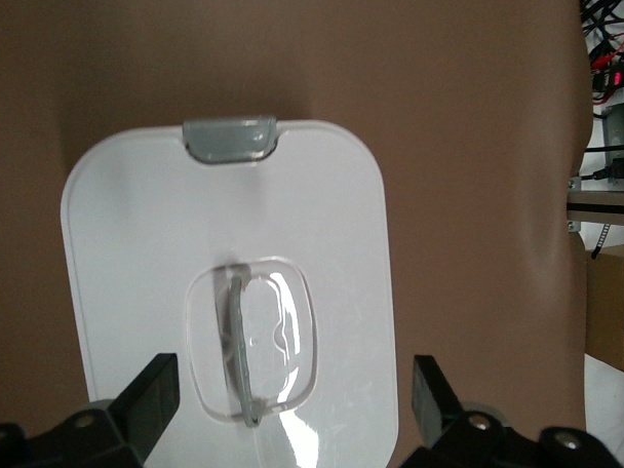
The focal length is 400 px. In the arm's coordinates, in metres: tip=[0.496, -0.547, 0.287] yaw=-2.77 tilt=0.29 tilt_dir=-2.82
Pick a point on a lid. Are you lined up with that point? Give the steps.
Lid: at (242, 265)
Spot straight below the gripper: (253, 291)
Offset right in the picture ≈ -0.007 m
Offset up in the picture ≈ 0.020 m
Picture right, in the arm's axes = (cos(yaw), sin(yaw)) = (cos(-2.77), sin(-2.77)) = (-0.932, -0.363)
Picture up, in the arm's axes = (-sin(yaw), cos(yaw)) = (0.363, -0.932)
Move = offset right * picture right + offset up * picture up = -0.007 * (-0.932, -0.363) + 0.020 * (0.363, -0.932) = (0.014, -0.016) m
New position = tip + move = (0.496, -0.547) + (0.014, -0.016) = (0.510, -0.563) m
Length of the move = sqrt(0.014^2 + (-0.016)^2) = 0.021 m
Lined up (within 0.02 m)? 0.021 >= 0.02, so no
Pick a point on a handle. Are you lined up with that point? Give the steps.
Handle: at (249, 408)
Spot straight below the gripper: (253, 291)
Offset right in the picture ≈ -0.008 m
Offset up in the picture ≈ -0.087 m
Picture right, in the arm's axes = (cos(yaw), sin(yaw)) = (cos(-2.77), sin(-2.77)) = (-0.932, -0.363)
Picture up, in the arm's axes = (-sin(yaw), cos(yaw)) = (0.363, -0.932)
Move = offset right * picture right + offset up * picture up = -0.008 * (-0.932, -0.363) + (-0.087) * (0.363, -0.932) = (-0.024, 0.084) m
New position = tip + move = (0.496, -0.547) + (-0.024, 0.084) = (0.472, -0.463) m
Length of the move = sqrt((-0.024)^2 + 0.084^2) = 0.087 m
Lined up (within 0.02 m)? 0.087 >= 0.02, so no
